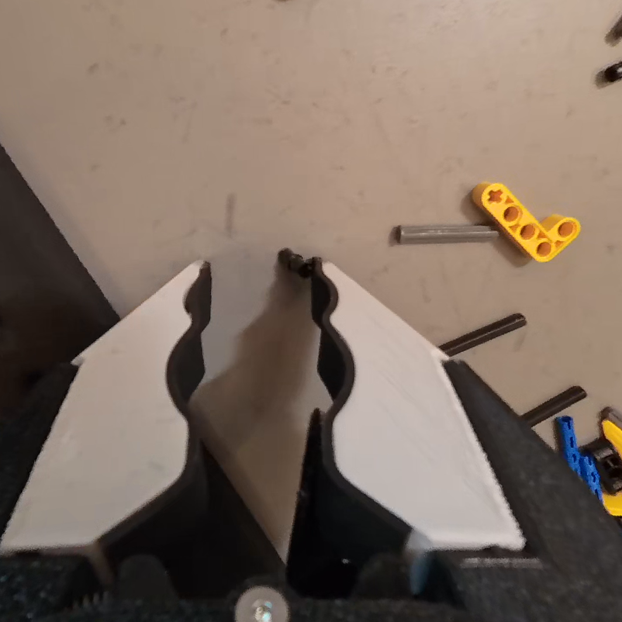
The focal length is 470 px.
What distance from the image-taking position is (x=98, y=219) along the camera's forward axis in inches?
5.67

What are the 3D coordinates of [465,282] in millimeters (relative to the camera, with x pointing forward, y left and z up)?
(163, -50, 9)

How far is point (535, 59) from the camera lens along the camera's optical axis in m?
0.142

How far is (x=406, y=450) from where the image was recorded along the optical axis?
0.252 feet

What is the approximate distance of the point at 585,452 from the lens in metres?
0.187

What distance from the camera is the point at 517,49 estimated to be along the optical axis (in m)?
0.141

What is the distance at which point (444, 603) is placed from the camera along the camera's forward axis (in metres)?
0.063

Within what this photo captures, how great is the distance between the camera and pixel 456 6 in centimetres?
13.6

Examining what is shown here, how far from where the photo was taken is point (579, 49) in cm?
14.3

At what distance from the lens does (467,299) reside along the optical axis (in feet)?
0.540
